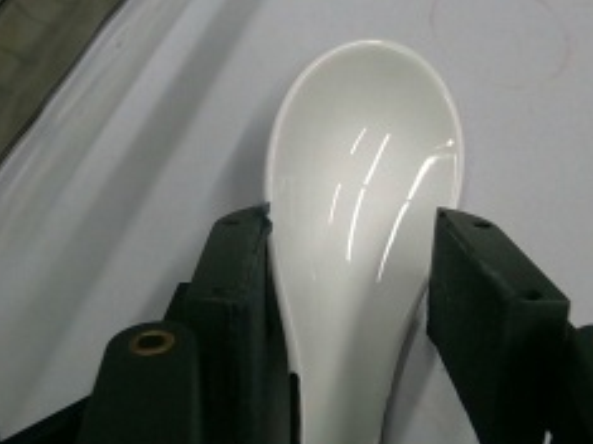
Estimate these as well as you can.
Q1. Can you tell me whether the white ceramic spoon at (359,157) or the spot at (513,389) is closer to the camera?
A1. the spot at (513,389)

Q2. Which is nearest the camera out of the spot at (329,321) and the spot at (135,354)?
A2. the spot at (135,354)

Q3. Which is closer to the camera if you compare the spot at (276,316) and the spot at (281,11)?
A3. the spot at (276,316)

